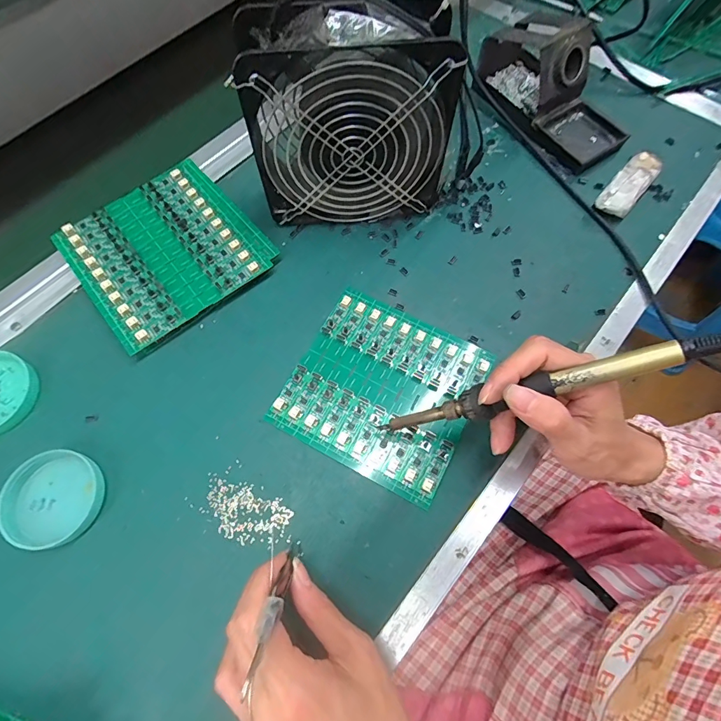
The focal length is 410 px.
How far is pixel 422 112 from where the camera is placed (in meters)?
0.289

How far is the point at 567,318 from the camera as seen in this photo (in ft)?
1.144

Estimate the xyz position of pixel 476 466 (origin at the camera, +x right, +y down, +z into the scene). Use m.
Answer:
(0.085, 0.078, 0.297)

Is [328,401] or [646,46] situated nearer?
[328,401]

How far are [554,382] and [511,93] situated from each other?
1.180ft

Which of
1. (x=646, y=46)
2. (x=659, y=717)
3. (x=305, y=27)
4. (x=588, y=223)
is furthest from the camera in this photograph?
(x=646, y=46)

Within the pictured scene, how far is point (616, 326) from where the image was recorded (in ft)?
1.110

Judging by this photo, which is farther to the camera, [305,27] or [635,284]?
[635,284]

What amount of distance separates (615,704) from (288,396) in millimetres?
279

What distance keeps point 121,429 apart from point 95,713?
0.175 m

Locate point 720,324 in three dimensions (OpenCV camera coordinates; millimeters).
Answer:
(893, -89, 1009)

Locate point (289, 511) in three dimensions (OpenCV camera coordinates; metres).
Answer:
(-0.050, 0.108, 0.288)

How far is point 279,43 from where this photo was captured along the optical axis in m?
0.275

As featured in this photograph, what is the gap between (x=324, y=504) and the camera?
291 mm

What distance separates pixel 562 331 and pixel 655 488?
134mm

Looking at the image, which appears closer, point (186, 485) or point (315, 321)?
point (186, 485)

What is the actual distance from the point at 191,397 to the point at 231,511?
9.5 cm

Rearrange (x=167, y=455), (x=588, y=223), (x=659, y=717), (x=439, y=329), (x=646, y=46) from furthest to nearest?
(x=646, y=46), (x=588, y=223), (x=439, y=329), (x=167, y=455), (x=659, y=717)

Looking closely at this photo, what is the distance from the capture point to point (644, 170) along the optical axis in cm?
38.2

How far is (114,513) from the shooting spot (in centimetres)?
28.6

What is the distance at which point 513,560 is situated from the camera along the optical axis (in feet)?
1.339

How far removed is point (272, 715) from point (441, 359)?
0.244m

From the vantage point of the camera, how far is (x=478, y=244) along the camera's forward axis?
0.375m
